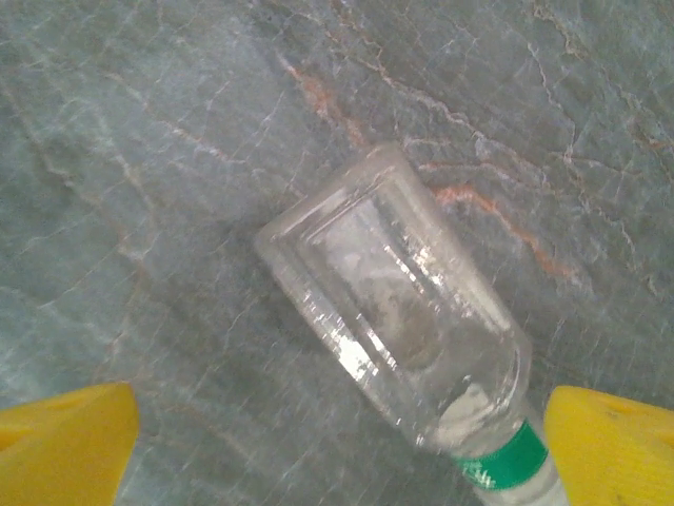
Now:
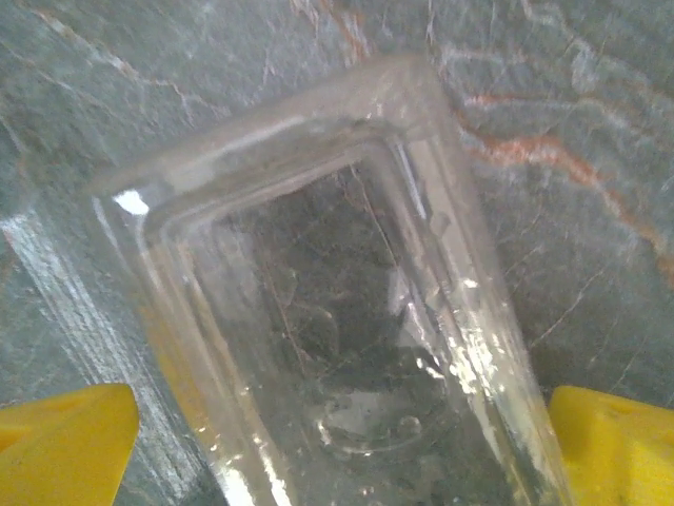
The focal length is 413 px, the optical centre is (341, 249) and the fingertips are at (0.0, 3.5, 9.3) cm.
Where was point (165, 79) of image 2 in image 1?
[242, 160]
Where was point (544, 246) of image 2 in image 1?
[471, 249]
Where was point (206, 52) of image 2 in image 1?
[267, 143]
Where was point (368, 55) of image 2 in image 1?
[362, 142]
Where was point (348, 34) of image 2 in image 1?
[350, 131]
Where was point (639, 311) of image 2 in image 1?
[529, 285]
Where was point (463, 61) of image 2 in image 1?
[416, 144]
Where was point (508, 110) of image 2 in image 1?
[443, 171]
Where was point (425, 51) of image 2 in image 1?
[395, 139]
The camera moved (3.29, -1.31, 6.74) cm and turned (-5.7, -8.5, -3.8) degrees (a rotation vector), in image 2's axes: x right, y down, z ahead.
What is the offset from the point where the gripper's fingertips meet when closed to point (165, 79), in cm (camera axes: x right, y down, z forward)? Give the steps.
In image 1: (242, 160)
Lens distortion: small
Without the rotation = (242, 160) rotated by (5.7, 8.5, 3.8) degrees = (311, 114)
Parallax in x = 311 - 165 = 146 px
Pixels from centre = 311 - 341 = -30 px
Depth = (focal length * move right - pixels from centre * move ahead) / parallax = (413 * 3.29 - (-30) * 6.74) / 146 = (1358.77 - (-202.2)) / 146 = 1560.97 / 146 = 10.7 cm
Right of the camera = (x - centre x) * depth / focal length = (165 - 341) * 10.7 / 413 = -4.6 cm
Down from the camera = (y - centre y) * depth / focal length = (79 - 249) * 10.7 / 413 = -4.4 cm
Offset = (right, down, depth) - fingertips = (-4.6, -4.4, 10.7) - (0.0, 3.5, 9.3) = (-4.6, -7.9, 1.4) cm
Is that point where the fingertips would close? no
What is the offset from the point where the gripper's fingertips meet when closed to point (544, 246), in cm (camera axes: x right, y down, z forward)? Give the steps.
In image 1: (471, 249)
Lens distortion: small
Without the rotation = (471, 249) rotated by (5.7, 8.5, 3.8) degrees = (544, 218)
Parallax in y = 218 - 246 = -28 px
Pixels from centre = 218 - 249 = -31 px
Depth = (focal length * move down - pixels from centre * move ahead) / parallax = (413 * (-1.31) - (-31) * 6.74) / (-28) = (-541.03 - (-208.94)) / (-28) = -332.09 / (-28) = 11.9 cm
Right of the camera = (x - centre x) * depth / focal length = (544 - 341) * 11.9 / 413 = 5.8 cm
Down from the camera = (y - centre y) * depth / focal length = (246 - 249) * 11.9 / 413 = -0.1 cm
Offset = (right, down, depth) - fingertips = (5.8, -0.1, 11.9) - (0.0, 3.5, 9.3) = (5.8, -3.6, 2.6) cm
Is that point where the fingertips would close? no
